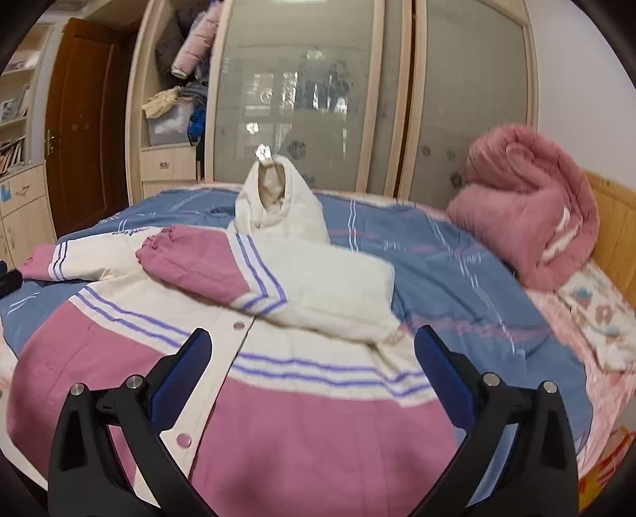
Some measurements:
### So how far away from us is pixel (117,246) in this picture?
369 millimetres.

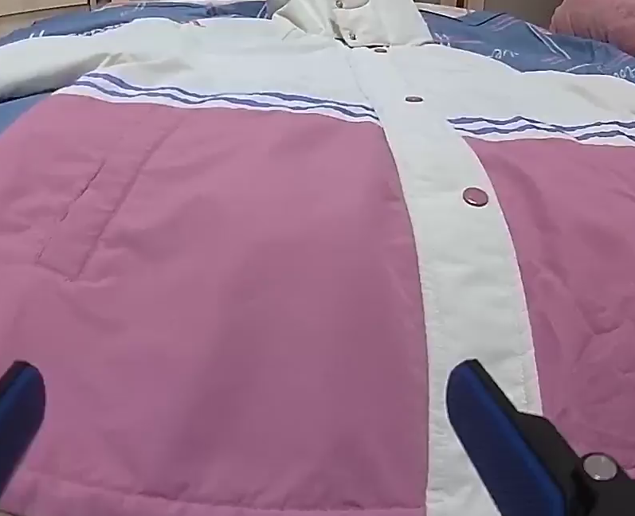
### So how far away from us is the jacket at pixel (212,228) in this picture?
214 millimetres.

